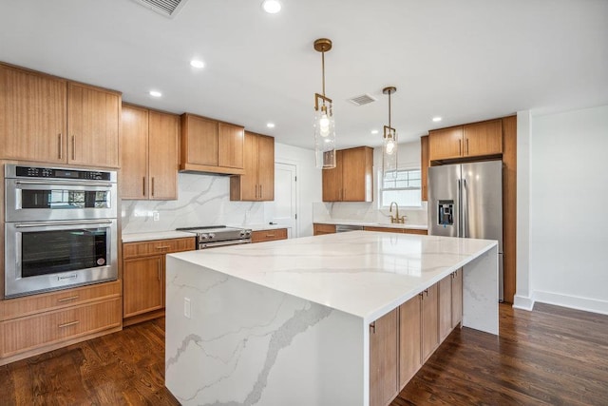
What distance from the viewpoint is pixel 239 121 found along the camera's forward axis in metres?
4.03

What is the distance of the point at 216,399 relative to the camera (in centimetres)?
156

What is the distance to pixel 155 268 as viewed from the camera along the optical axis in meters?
3.20

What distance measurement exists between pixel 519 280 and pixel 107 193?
15.4ft

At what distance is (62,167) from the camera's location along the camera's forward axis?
8.48 feet

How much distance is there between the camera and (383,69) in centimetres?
248

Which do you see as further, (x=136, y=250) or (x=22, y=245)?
(x=136, y=250)

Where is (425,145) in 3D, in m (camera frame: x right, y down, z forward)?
(1.96, -0.92, 4.77)

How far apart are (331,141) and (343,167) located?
3700mm

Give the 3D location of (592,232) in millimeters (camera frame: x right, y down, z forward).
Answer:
(3411, 348, 3492)

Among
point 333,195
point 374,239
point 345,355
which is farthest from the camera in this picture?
point 333,195

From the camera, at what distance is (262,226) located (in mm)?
4742

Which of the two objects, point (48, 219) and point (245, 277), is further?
point (48, 219)

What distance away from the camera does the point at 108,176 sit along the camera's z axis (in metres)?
2.85

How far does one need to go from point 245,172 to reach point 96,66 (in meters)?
2.31

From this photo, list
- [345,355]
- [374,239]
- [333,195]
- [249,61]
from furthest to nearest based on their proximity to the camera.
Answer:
[333,195], [374,239], [249,61], [345,355]

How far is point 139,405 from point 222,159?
9.35ft

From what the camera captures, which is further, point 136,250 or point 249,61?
point 136,250

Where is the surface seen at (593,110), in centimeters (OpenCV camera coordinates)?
(341, -109, 348)

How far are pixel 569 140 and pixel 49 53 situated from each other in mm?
5375

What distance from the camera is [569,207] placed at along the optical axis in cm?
363

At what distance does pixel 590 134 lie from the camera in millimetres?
3504

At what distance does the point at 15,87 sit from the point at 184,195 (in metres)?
1.98
